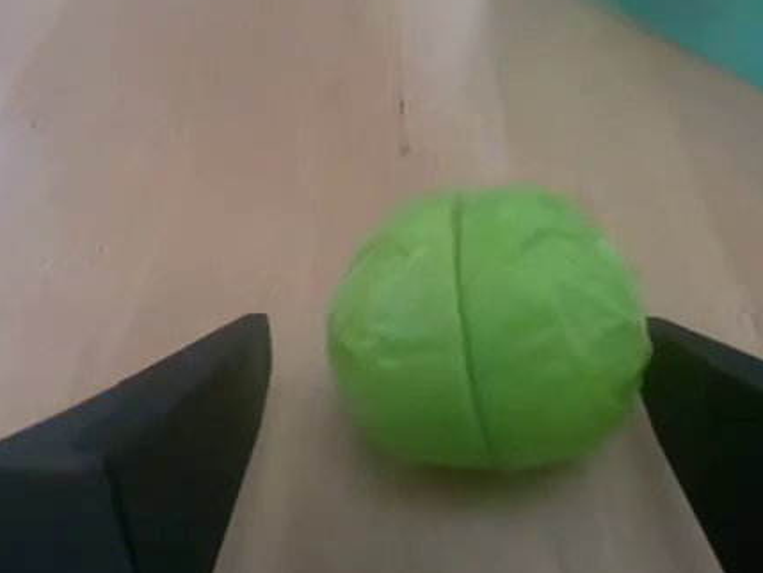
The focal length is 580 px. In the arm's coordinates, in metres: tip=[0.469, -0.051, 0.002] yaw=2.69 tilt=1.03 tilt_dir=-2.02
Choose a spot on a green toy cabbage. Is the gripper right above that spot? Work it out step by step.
Green toy cabbage: pixel (491, 349)
Where the gripper would land: (449, 355)
Gap right in the picture: about 0.004 m
Gap up in the picture: about -0.010 m
Picture right, in the arm's axes = (cos(yaw), sin(yaw)) = (cos(2.69), sin(2.69)) = (-0.900, 0.436)
Picture up, in the arm's axes = (-sin(yaw), cos(yaw)) = (-0.436, -0.900)
Move = gap right * picture right + gap up * picture up = 0.004 * (-0.900, 0.436) + (-0.010) * (-0.436, -0.900) = (0.001, 0.011) m
Goal = tip + move = (0.469, -0.051) + (0.001, 0.011) = (0.470, -0.040) m
Distance to move = sqrt(0.001^2 + 0.011^2) = 0.011 m
Lined up (within 0.02 m)? 0.011 < 0.02, so yes
